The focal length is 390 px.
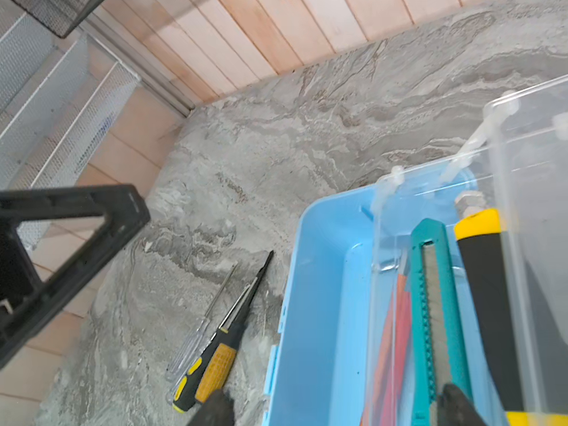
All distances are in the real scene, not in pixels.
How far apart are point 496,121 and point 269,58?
56.5 centimetres

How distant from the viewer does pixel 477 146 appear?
0.740ft

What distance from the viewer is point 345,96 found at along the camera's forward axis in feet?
1.686

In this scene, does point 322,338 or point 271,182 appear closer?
point 322,338

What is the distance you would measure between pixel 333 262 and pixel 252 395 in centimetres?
14.4

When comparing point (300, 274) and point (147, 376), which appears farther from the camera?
point (147, 376)

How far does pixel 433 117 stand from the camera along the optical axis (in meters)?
0.393

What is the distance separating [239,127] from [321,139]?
0.718 feet

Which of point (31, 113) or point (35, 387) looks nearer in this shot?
point (31, 113)

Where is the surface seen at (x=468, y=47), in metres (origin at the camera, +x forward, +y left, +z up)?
(0.404, -0.209, 0.176)

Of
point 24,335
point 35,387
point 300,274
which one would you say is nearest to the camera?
point 24,335

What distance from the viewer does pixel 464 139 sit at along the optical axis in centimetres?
35.4

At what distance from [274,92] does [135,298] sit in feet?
1.236

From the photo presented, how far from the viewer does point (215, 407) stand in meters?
0.089

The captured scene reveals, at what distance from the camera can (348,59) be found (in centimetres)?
55.0

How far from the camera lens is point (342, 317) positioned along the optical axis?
353 mm

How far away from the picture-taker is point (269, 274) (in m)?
0.452

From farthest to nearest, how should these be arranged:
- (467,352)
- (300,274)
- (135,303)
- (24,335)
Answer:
(135,303) → (300,274) → (467,352) → (24,335)

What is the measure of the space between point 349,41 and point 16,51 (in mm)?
512

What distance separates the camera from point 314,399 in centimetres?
31.0

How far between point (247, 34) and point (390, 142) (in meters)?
0.378

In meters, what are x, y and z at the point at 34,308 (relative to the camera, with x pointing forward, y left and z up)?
(0.155, 0.090, -0.032)

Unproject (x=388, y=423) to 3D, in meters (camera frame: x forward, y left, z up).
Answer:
(0.282, -0.078, -0.143)
